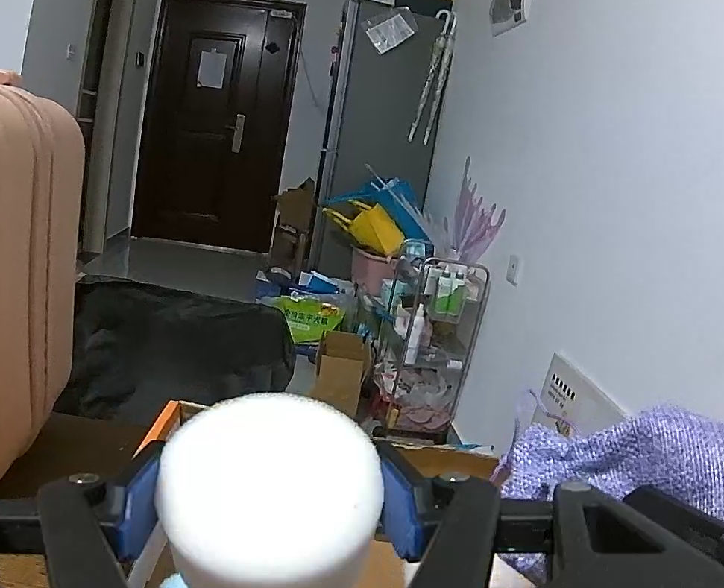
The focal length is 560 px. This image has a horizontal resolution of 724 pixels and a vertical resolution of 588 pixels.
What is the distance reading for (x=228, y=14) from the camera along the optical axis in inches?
158.20

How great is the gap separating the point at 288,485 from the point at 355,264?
258.5 cm

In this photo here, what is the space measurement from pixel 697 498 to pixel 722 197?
946 mm

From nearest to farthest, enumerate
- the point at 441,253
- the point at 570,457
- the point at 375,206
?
the point at 570,457
the point at 441,253
the point at 375,206

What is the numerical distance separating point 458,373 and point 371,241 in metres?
0.791

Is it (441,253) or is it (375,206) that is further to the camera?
(375,206)

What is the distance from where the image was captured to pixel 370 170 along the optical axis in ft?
9.152

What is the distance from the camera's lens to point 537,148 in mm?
1650

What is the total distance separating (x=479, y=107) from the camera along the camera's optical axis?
2196mm

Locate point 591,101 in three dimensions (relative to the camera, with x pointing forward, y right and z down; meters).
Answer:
(1.346, 0.629, -0.510)

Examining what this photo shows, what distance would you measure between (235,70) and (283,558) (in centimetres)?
456.8

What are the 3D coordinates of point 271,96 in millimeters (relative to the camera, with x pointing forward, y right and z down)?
(4267, -688, -1599)

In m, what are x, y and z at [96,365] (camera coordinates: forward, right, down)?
(1.025, -0.530, 0.143)

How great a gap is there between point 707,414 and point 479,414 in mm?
1027

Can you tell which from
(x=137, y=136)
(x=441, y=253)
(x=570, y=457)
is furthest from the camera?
(x=137, y=136)

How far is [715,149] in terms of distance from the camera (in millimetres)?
876

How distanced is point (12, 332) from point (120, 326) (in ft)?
2.804

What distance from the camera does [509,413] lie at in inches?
62.33

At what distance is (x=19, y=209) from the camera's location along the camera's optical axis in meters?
0.235

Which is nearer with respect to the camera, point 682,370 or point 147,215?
point 682,370

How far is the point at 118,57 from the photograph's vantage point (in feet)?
10.888

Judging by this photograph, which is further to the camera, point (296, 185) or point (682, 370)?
point (296, 185)

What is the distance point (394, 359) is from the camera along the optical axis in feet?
6.626
